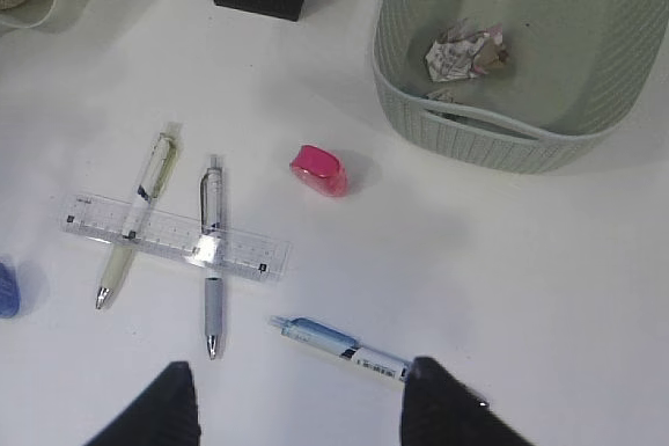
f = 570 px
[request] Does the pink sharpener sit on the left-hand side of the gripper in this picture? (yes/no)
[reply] No
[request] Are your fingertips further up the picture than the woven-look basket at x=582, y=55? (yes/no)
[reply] No
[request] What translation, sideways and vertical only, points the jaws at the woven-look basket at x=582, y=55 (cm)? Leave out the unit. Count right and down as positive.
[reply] (+20.7, -3.6)
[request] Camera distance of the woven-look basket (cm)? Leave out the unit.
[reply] 40.1
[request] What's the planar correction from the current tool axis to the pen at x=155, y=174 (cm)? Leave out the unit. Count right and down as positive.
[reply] (-9.8, +4.6)
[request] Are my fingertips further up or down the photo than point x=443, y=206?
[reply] Down
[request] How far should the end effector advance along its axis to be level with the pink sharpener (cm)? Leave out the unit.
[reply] 26.8
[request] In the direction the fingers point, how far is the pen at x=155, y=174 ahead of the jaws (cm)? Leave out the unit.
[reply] 31.4
